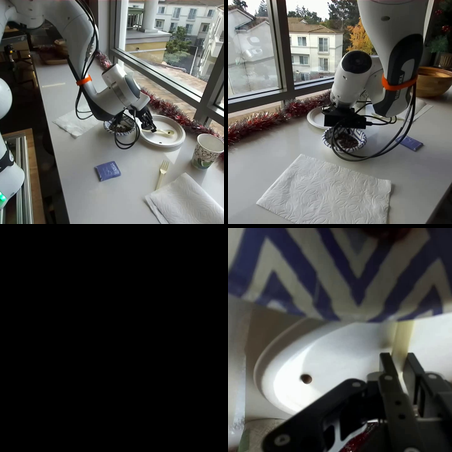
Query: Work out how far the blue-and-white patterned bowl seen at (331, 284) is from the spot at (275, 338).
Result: 6.0cm
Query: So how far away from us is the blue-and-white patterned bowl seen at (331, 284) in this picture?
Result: 8.3cm
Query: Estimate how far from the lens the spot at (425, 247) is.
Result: 8.1cm
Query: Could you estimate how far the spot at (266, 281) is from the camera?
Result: 7.4cm
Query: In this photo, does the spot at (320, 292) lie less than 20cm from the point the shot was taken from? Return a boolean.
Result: true
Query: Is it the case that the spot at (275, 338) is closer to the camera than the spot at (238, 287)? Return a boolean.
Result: false
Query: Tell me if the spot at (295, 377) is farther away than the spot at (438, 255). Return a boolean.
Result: true
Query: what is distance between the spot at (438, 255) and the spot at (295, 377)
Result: 13.7cm
